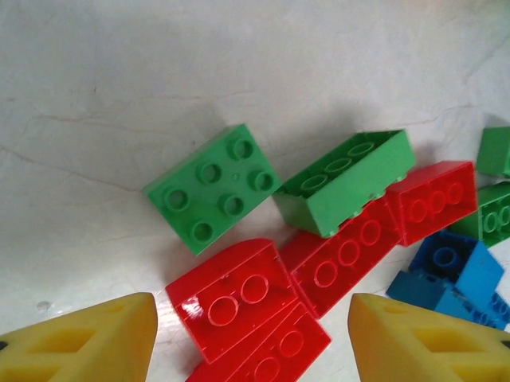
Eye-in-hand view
The off-center distance of the square green brick @ (x=492, y=162) from the gripper centerline is 17cm to the right.
Right now, the blue lego @ (x=459, y=259) is 16cm from the gripper tips.
Along the tool axis, the square green brick @ (x=492, y=162) sits beyond the tool tip by 13cm.
